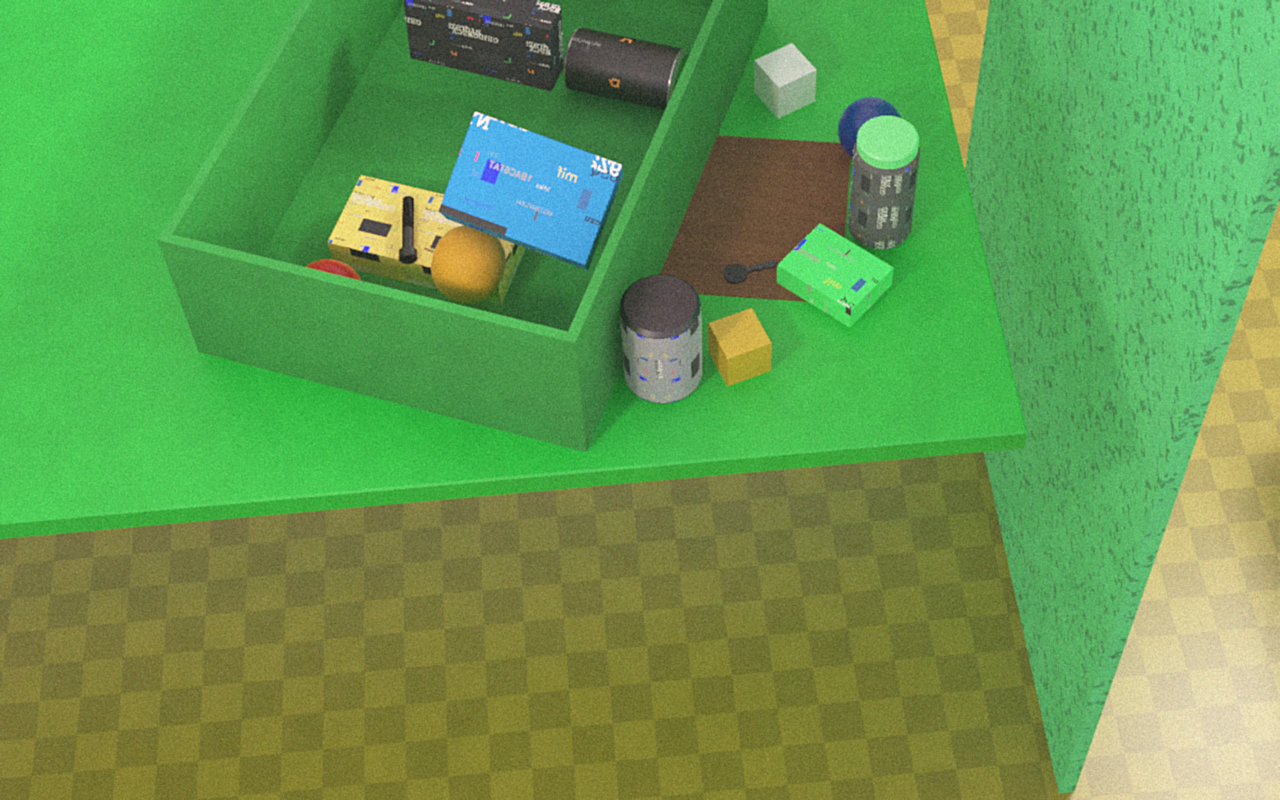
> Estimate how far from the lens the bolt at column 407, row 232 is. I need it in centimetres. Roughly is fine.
around 193 cm
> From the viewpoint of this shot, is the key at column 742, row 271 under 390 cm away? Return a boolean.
true
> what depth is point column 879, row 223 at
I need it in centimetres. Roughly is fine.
around 193 cm
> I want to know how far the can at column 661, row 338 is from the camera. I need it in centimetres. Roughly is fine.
around 178 cm
